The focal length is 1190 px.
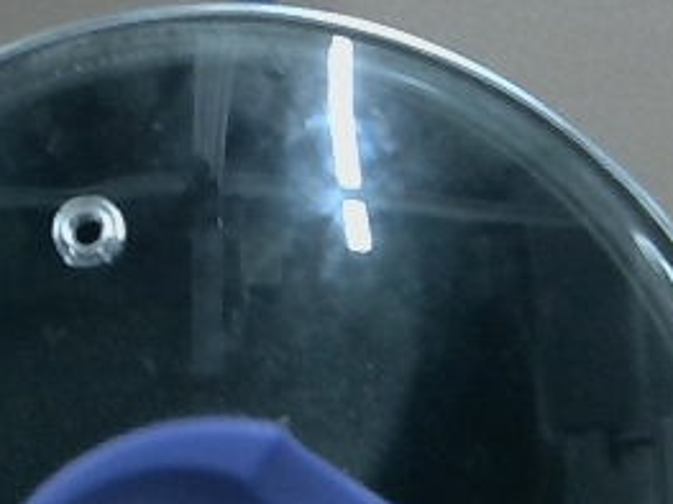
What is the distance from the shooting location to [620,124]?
0.947 ft

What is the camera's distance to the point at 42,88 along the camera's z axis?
211 millimetres

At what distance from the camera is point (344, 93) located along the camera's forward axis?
0.742 ft

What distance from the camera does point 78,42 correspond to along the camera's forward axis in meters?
0.211
